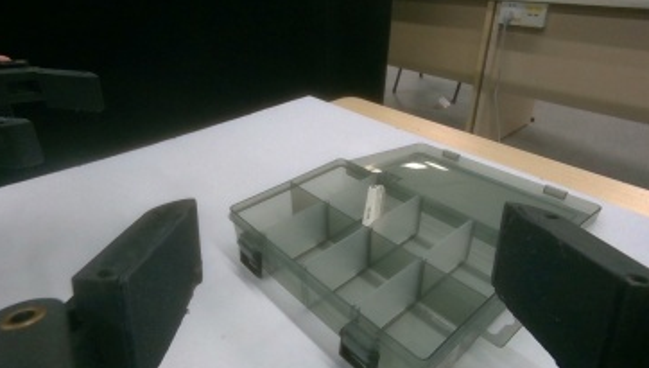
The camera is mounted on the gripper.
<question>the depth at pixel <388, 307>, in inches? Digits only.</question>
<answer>9.9</answer>
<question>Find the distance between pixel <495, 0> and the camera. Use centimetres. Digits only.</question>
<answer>148.7</answer>
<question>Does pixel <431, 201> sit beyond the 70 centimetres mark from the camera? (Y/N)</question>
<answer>N</answer>
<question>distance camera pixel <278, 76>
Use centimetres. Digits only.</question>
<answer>104.0</answer>
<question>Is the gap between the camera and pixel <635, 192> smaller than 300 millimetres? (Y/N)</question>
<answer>N</answer>
